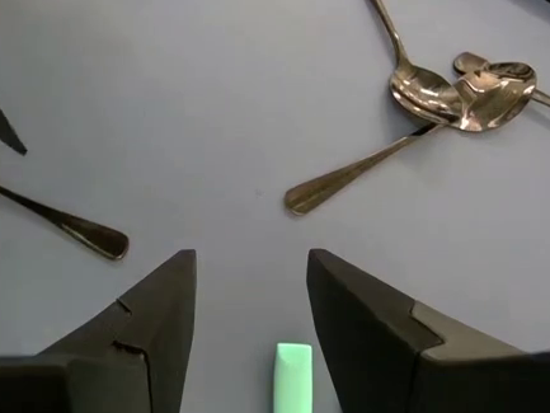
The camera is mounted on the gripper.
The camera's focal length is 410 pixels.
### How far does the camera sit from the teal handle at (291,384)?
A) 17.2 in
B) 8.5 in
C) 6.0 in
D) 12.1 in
B

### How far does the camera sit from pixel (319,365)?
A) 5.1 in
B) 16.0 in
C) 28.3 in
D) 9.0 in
D

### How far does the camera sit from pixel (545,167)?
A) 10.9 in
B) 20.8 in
A

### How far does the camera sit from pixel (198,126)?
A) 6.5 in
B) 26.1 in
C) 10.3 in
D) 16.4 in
C

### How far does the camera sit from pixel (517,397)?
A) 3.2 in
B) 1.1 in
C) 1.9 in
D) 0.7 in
C

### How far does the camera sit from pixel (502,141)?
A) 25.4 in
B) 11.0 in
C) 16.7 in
B

